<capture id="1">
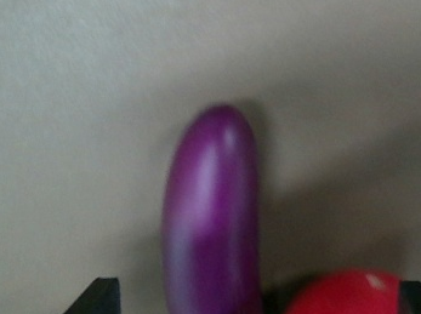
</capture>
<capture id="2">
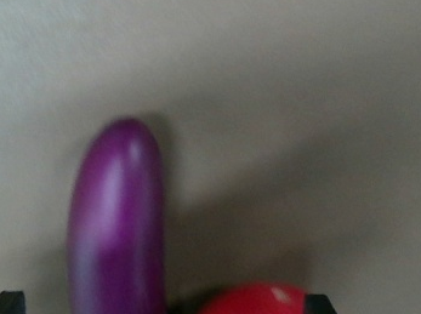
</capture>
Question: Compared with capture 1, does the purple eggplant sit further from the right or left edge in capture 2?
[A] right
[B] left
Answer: A

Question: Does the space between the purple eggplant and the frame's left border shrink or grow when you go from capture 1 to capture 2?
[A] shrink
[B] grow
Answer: A

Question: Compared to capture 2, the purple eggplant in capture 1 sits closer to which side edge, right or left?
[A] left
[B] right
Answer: B

